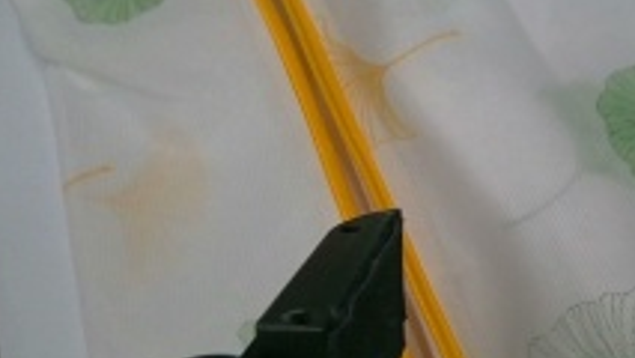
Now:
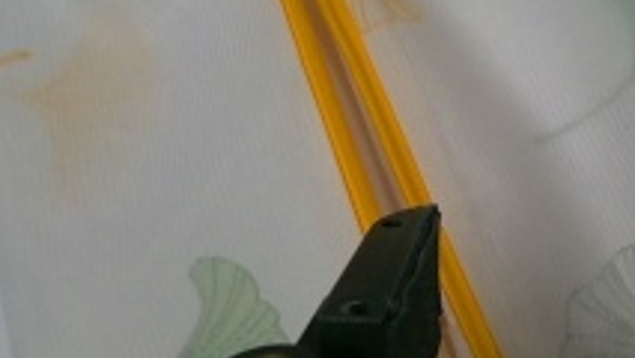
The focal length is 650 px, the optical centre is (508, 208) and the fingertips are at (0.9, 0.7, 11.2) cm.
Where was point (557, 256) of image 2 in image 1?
[519, 312]
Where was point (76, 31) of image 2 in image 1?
[147, 150]
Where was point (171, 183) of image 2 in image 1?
[223, 265]
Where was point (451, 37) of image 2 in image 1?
[438, 150]
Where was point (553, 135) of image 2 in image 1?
[516, 222]
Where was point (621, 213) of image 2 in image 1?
[569, 279]
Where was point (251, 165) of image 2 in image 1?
[285, 249]
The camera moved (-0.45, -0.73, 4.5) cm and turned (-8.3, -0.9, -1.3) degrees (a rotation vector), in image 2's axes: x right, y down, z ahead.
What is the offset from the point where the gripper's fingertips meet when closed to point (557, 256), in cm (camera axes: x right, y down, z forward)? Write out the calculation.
Match in image 1: (519, 312)
Lens distortion: small
With the camera's turn undone = (519, 312) rotated by (8.3, 0.9, 1.3) degrees = (528, 217)
Disparity in y = 217 - 256 = -39 px
Pixels from centre = 217 - 208 = 9 px
Depth = (focal length * move down - pixels from centre * move ahead) / disparity = (650 * (-0.73) - 9 * 4.5) / (-39) = (-474.5 - 40.5) / (-39) = -515 / (-39) = 13.2 cm
Right of the camera = (x - centre x) * depth / focal length = (557 - 508) * 13.2 / 650 = 1.0 cm
Down from the camera = (y - centre y) * depth / focal length = (256 - 208) * 13.2 / 650 = 1.0 cm
From the fingertips = (right, down, depth) - fingertips = (1.0, 1.0, 13.2) - (0.9, 0.7, 11.2) = (0.1, 0.3, 2.0) cm
Is that point where the fingertips would close? no
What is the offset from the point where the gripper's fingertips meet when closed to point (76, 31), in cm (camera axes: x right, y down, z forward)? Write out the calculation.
Match in image 1: (147, 150)
Lens distortion: small
With the camera's turn undone = (147, 150) rotated by (8.3, 0.9, 1.3) degrees = (154, 46)
Disparity in x = 154 - 76 = 78 px
Pixels from centre = 154 - 508 = -354 px
Depth = (focal length * move right - pixels from centre * move ahead) / disparity = (650 * (-0.45) - (-354) * 4.5) / 78 = (-292.5 - (-1593)) / 78 = 1300.5 / 78 = 16.7 cm
Right of the camera = (x - centre x) * depth / focal length = (76 - 508) * 16.7 / 650 = -11.1 cm
Down from the camera = (y - centre y) * depth / focal length = (31 - 208) * 16.7 / 650 = -4.5 cm
From the fingertips = (right, down, depth) - fingertips = (-11.1, -4.5, 16.7) - (0.9, 0.7, 11.2) = (-12.0, -5.2, 5.5) cm
Is that point where the fingertips would close? no
